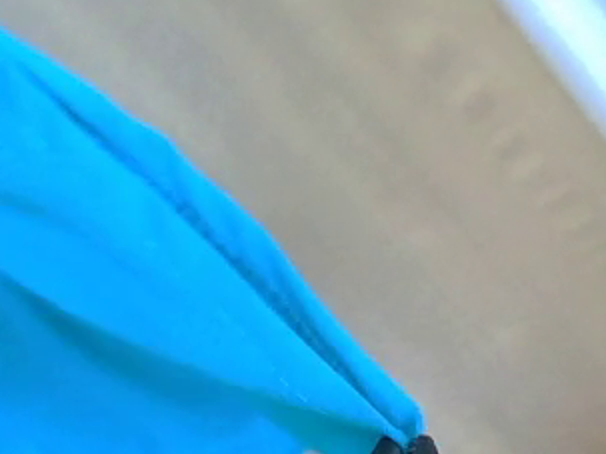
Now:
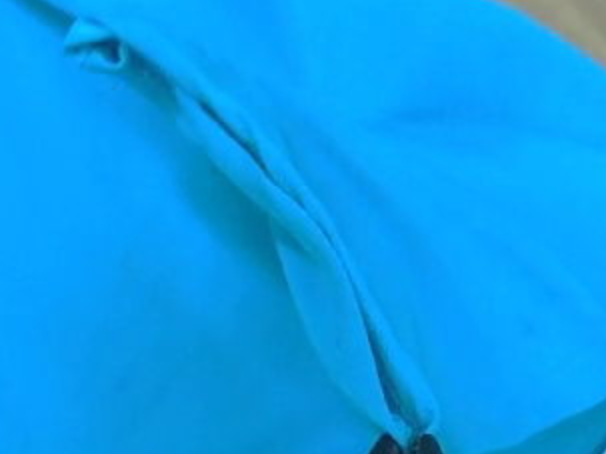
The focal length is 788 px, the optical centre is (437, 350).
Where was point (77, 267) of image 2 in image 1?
out of view
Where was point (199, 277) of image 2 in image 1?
out of view
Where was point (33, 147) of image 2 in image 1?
out of view
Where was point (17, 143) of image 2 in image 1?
out of view
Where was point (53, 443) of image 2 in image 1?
out of view
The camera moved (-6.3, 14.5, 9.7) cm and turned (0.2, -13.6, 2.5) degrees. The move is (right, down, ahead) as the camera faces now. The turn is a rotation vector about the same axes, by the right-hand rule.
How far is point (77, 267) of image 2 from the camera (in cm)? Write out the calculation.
In image 1: out of view, so can't triangulate
Depth ≈ 25.7 cm
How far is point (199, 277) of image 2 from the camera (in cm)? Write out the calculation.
In image 1: out of view, so can't triangulate
Depth ≈ 26.0 cm
